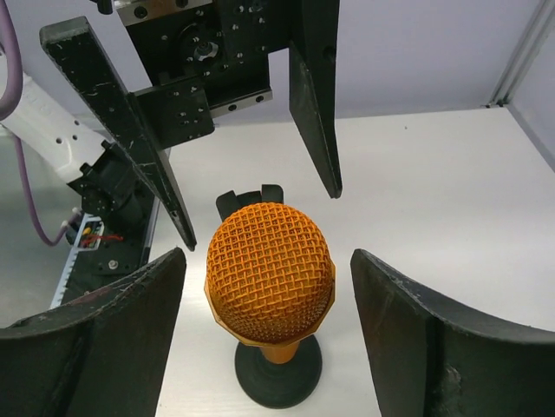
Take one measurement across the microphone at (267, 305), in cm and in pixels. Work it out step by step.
Physical size ≈ 4.0 cm
Edge pixels: (210, 305), (330, 305)
Size in pixels = 330 - 210 = 120 px
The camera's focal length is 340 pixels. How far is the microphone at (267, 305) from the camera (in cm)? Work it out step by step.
Depth = focal length * physical size / size in pixels = 340 * 4.0 / 120 = 11.3 cm
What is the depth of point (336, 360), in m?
0.427
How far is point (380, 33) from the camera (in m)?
0.648
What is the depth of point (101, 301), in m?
0.088
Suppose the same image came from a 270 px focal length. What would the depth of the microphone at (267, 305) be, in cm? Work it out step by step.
Depth = focal length * physical size / size in pixels = 270 * 4.0 / 120 = 9.0 cm
